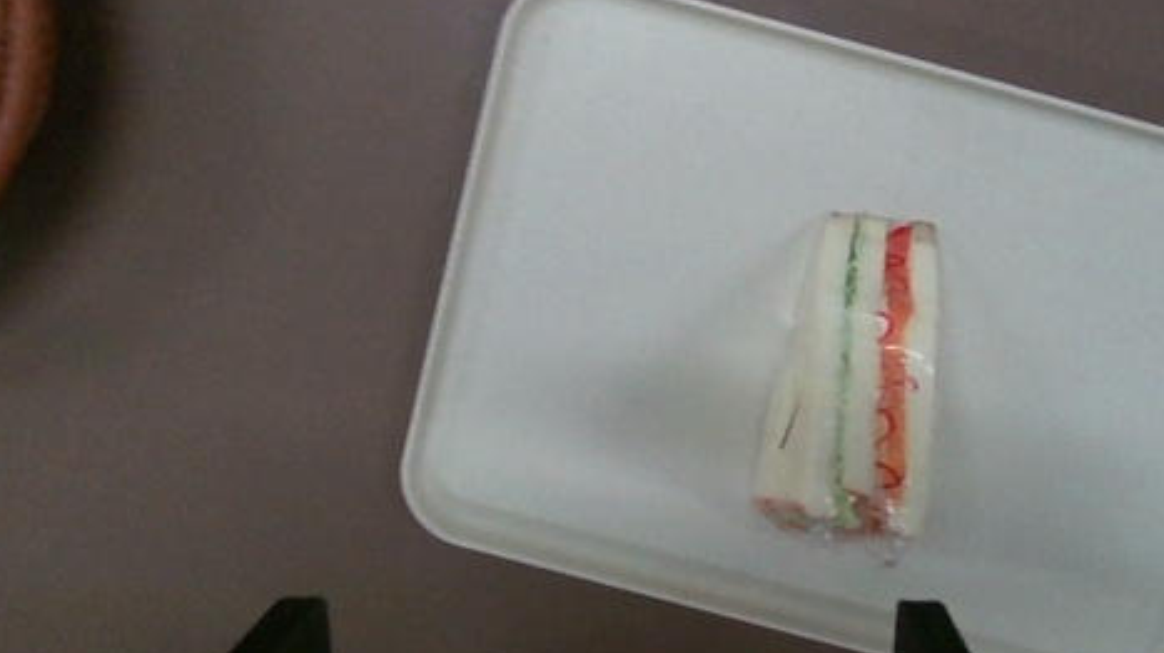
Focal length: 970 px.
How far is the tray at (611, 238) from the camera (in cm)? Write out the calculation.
Physical size ≈ 26.3 cm
Edges: (789, 632), (940, 68)
Apparent size = √((940 - 789)² + (632 - 68)²) = 584 px
Distance from the camera = focal length · physical size / apparent size = 970 · 26.3 / 584 = 43.7 cm
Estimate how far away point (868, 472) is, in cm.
40.2
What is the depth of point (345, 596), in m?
0.46
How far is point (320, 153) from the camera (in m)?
0.43
